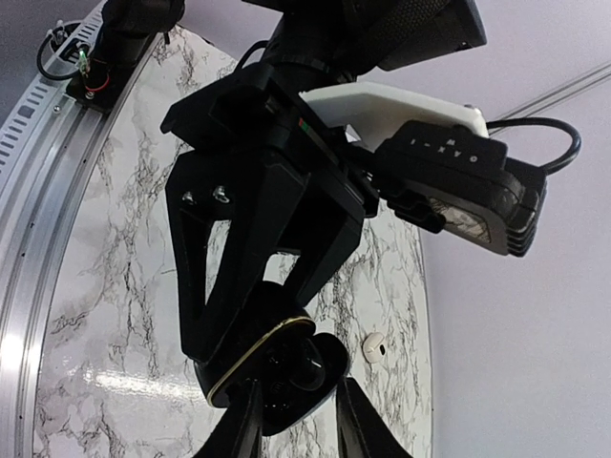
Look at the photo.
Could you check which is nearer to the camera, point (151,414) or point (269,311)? point (269,311)
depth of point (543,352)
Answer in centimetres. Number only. 49.5
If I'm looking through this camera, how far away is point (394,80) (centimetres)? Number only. 65.8
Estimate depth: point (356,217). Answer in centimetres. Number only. 14.5
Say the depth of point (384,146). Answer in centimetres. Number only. 9.9
